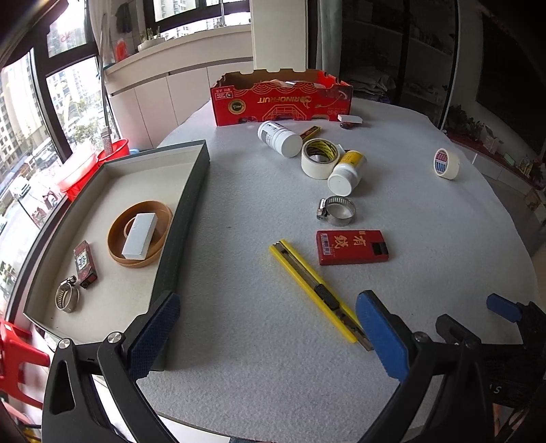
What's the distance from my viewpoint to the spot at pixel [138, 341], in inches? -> approximately 2.5 inches
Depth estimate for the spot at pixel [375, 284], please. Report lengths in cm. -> approximately 16.6 centimeters
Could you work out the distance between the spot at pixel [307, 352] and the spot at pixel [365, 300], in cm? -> approximately 7.0 centimeters
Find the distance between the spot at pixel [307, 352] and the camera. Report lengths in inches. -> approximately 5.3 inches
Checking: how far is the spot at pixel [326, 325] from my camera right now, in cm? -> approximately 14.8 centimeters
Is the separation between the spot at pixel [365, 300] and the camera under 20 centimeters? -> yes
